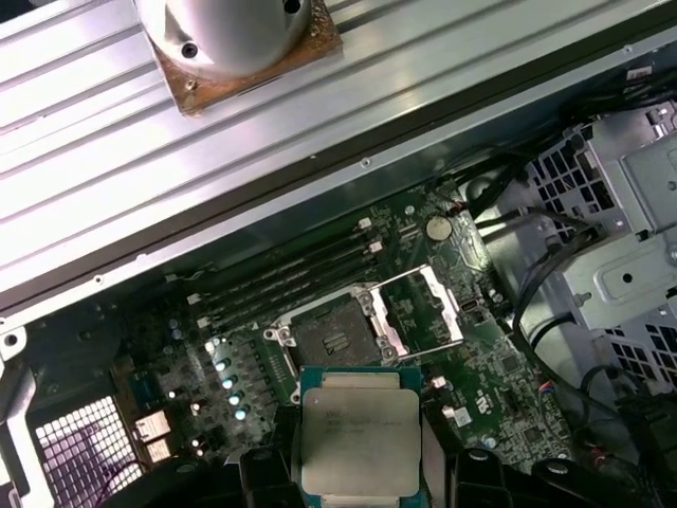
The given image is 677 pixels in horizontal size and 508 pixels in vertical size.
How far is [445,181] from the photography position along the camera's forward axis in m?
0.348

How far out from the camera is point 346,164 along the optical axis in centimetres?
19.7

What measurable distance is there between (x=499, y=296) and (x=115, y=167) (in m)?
0.353

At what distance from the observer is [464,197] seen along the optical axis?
0.365 m

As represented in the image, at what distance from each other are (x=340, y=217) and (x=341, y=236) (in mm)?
16

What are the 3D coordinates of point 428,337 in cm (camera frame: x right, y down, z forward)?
(7.5, 6.3, 33.9)

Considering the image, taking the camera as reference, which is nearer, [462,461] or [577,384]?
[462,461]

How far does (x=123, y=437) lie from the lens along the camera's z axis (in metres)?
0.296

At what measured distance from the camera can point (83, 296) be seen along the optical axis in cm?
19.7

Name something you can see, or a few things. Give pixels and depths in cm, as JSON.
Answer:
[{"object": "cpu cover", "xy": [423, 307], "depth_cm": 34.1}]

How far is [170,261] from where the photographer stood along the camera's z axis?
20.2 cm

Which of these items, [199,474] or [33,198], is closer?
[199,474]

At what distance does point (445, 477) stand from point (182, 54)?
1.192 ft

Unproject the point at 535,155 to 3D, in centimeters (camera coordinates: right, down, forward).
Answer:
(15.9, -8.2, 33.2)

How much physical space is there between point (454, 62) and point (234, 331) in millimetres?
305

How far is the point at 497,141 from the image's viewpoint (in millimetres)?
320

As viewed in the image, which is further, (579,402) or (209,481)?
(579,402)

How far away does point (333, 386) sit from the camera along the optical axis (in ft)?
0.504
